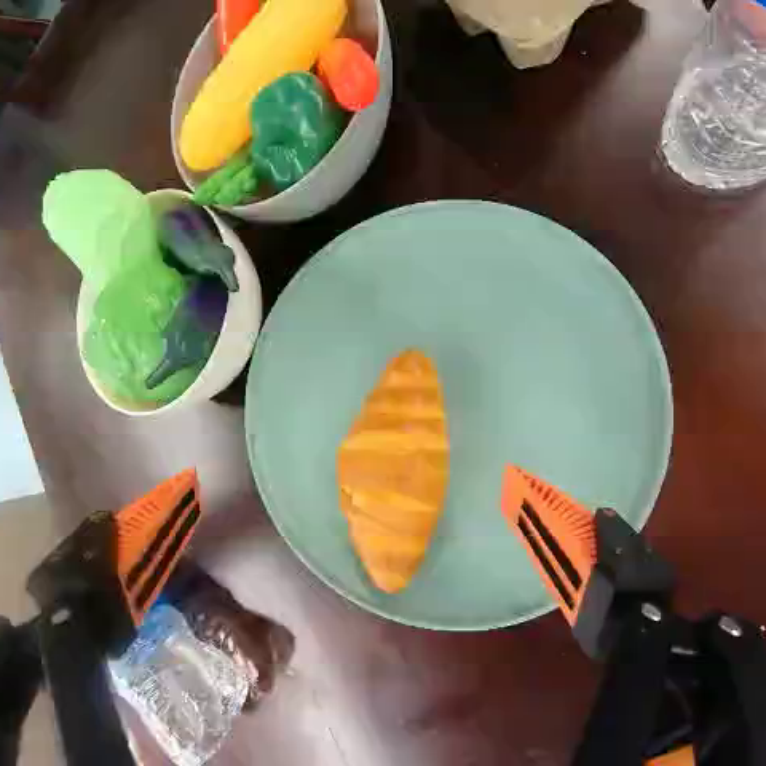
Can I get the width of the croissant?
About 6.3 cm, judging by the image.
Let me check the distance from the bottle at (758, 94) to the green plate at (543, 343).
I'd say 12.3 cm.
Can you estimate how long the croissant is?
Looks like 13.5 cm.
